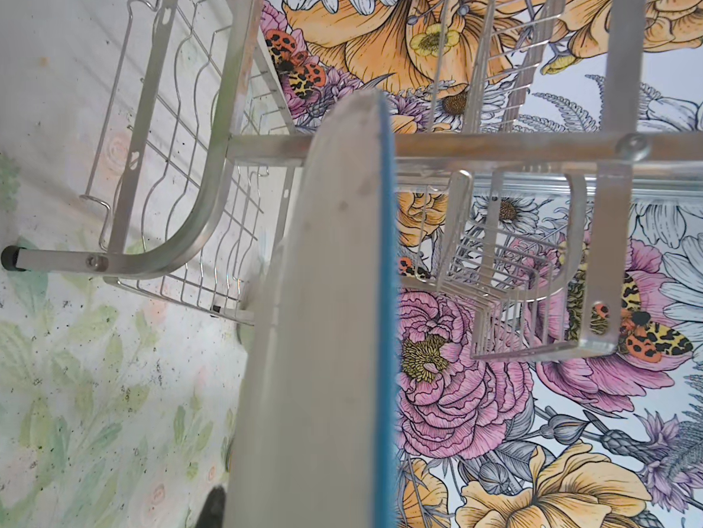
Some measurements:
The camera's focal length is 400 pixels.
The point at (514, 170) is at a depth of 19.9 cm.
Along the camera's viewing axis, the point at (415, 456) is 81.5 cm out.
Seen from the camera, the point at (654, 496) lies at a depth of 77.7 cm.
